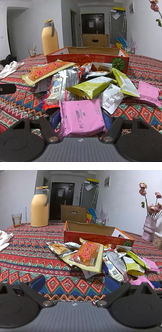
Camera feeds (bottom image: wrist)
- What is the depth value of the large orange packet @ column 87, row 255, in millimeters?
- 250 mm
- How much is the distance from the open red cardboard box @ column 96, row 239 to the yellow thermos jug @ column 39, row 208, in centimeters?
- 46.6 cm
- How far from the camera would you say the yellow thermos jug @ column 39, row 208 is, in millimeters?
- 555 mm
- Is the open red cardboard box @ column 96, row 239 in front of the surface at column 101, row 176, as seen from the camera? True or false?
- true
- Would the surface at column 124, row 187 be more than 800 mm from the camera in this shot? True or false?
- true
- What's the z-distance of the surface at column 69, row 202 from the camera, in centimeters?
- 438.2 cm
